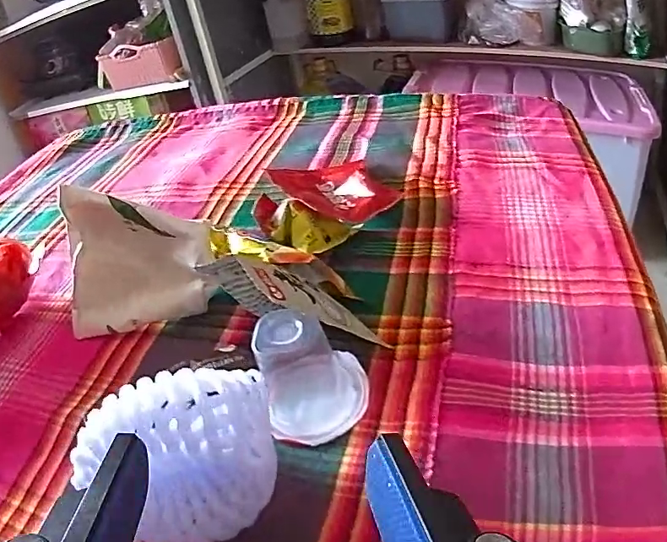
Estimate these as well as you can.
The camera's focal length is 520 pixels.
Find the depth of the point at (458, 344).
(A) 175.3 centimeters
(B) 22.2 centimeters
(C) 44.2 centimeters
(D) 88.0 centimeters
B
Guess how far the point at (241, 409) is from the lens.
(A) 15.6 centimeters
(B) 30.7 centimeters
A
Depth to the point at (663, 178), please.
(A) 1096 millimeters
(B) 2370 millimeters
A
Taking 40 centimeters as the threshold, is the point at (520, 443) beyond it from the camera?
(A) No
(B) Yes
A
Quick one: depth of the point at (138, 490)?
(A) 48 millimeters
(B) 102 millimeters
B
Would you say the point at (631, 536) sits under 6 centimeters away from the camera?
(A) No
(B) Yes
A
